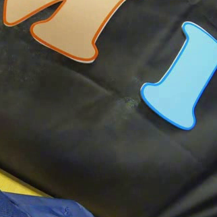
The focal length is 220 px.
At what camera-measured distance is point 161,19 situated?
1.619 ft

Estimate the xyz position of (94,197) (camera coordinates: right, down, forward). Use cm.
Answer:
(-2.9, 25.8, 51.2)

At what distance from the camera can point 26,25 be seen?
17.27 inches

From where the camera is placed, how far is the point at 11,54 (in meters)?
0.444

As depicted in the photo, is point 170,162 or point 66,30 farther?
point 170,162

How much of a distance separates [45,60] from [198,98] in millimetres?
383

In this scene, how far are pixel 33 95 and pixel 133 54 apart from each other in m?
0.252

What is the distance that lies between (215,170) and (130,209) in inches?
11.57

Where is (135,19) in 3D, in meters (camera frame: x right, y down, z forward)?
(0.076, -0.245, 0.480)

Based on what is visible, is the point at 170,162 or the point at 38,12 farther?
the point at 170,162

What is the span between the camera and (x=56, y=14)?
44.5 centimetres

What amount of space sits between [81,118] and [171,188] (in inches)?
13.08

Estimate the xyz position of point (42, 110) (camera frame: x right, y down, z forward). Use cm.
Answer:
(-14.5, 0.2, 46.8)

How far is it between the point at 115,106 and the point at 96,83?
7.1 centimetres

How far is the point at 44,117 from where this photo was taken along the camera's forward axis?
0.471m

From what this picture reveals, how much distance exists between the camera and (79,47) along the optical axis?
0.466m

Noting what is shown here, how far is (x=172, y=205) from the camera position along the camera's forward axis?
0.562 meters

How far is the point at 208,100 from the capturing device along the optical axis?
54.2cm

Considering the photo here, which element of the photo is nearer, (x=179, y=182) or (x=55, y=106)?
(x=55, y=106)

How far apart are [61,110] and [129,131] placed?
0.165m

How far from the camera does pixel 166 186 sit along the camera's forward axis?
54.6 centimetres
